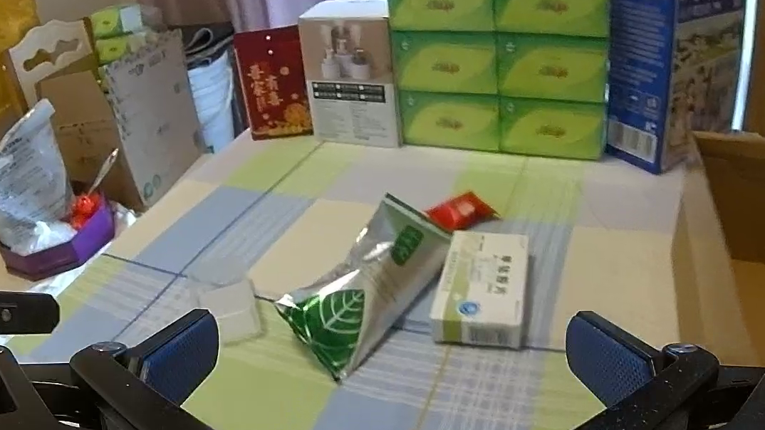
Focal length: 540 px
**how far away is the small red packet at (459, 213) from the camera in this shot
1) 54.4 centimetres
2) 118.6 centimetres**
1

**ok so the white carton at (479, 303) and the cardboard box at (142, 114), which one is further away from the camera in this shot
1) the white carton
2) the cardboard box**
2

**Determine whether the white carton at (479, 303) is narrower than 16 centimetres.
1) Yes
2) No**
1

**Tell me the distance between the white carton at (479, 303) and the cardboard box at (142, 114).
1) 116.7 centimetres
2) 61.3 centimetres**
1

